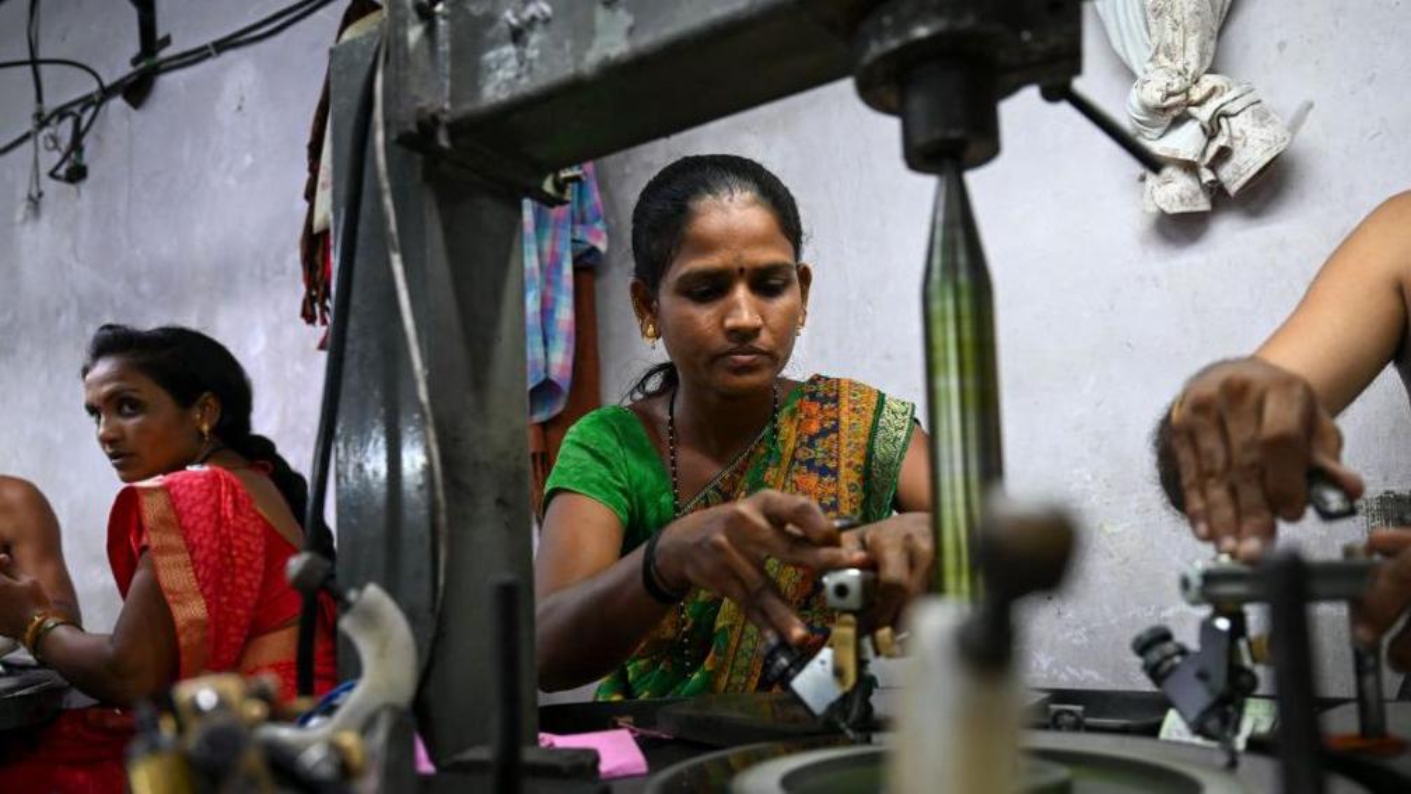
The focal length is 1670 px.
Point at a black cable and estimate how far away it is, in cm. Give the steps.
Pixel: (335, 368)
Edges: (301, 691), (380, 41)
Apparent size = √((380 − 301)² + (691 − 41)²) = 655 px
Real size ≈ 49.6 cm
Depth = focal length × real size ÷ apparent size = 1670 × 49.6 ÷ 655 = 126.5 cm
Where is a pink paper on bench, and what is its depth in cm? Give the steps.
Pixel: (606, 749)
Edges: (541, 734), (646, 762)
Apparent size = √((646 − 541)² + (762 − 734)²) = 109 px
Real size ≈ 8.2 cm
Depth = focal length × real size ÷ apparent size = 1670 × 8.2 ÷ 109 = 125.6 cm
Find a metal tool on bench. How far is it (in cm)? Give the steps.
Pixel: (1231, 649)
Edges: (1145, 671), (1364, 593)
Apparent size = √((1364 − 1145)² + (671 − 593)²) = 232 px
Real size ≈ 14.6 cm
Depth = focal length × real size ÷ apparent size = 1670 × 14.6 ÷ 232 = 105.1 cm
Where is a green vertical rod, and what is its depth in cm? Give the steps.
Pixel: (959, 384)
Edges: (955, 160), (963, 597)
Apparent size = √((963 − 955)² + (597 − 160)²) = 437 px
Real size ≈ 26.3 cm
Depth = focal length × real size ÷ apparent size = 1670 × 26.3 ÷ 437 = 100.5 cm
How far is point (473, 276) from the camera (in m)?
1.340
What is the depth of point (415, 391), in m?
1.278
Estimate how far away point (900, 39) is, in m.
1.059
